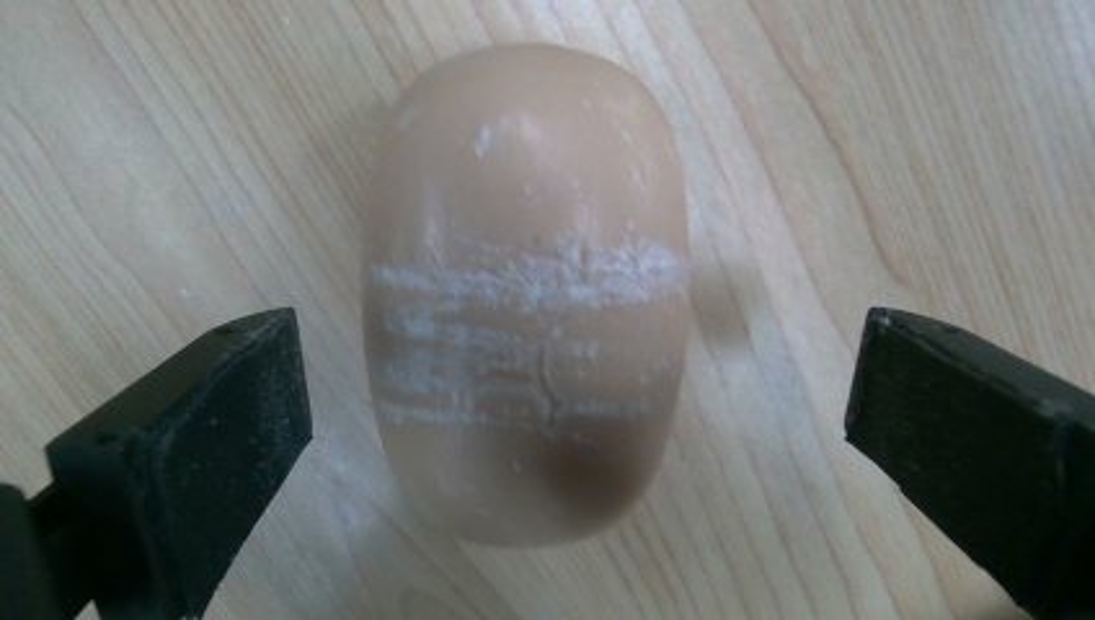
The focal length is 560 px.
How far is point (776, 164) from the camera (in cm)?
11.3
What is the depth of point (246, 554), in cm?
12.4
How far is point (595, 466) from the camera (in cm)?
8.7
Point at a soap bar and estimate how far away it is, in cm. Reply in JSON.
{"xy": [525, 272], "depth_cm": 7.8}
